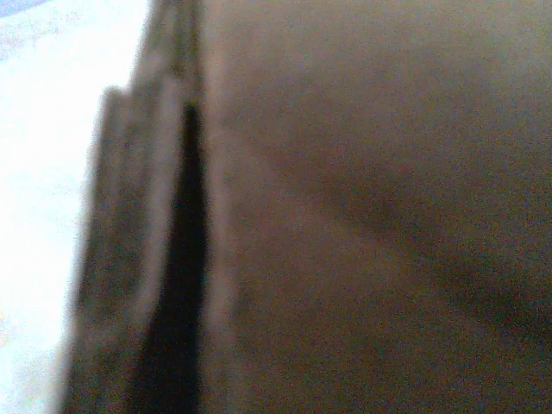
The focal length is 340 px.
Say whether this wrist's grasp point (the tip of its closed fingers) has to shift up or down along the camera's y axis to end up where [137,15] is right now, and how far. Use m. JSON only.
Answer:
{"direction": "up", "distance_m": 0.189}

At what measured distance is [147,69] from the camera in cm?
23.7

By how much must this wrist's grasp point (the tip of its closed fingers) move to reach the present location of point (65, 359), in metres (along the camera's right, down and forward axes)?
(-0.093, 0.033, 0.058)

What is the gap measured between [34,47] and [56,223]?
0.532 ft

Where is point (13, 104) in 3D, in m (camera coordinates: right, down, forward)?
(-0.175, -0.072, 0.229)

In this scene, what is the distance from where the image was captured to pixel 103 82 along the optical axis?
0.233m

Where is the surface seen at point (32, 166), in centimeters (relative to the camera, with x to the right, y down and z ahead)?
(-14.4, -2.6, 20.3)

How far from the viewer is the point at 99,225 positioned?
0.596 ft

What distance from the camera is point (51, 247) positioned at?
0.583ft

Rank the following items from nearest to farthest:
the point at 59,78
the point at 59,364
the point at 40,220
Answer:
the point at 59,364
the point at 40,220
the point at 59,78

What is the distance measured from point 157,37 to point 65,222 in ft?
0.506

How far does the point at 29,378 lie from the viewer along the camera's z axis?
0.149 metres

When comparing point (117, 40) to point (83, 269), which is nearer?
point (83, 269)

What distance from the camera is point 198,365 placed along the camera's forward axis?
71mm

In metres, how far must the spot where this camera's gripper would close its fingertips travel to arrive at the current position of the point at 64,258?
0.135

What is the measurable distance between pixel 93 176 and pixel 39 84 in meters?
0.099

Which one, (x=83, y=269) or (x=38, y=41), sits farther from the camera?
(x=38, y=41)

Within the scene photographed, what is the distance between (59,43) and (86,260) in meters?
0.187

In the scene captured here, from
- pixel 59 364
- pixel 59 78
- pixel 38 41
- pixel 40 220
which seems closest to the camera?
pixel 59 364

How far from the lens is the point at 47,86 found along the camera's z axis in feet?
0.771

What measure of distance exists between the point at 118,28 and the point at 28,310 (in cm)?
21.3

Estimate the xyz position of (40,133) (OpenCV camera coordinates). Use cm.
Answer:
(-14.7, -4.9, 21.6)

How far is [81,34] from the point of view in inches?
10.22

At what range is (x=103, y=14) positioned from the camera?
270 mm

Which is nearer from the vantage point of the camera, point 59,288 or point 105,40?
point 59,288
